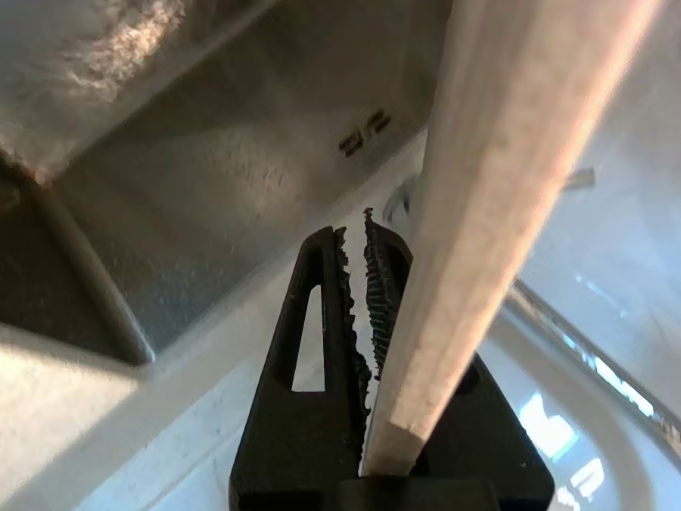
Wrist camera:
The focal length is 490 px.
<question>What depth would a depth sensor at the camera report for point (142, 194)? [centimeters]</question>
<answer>39.8</answer>
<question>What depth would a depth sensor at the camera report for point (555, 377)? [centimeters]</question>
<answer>41.0</answer>
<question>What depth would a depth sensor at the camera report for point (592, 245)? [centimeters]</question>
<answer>44.8</answer>
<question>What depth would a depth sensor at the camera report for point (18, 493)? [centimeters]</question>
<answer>31.4</answer>
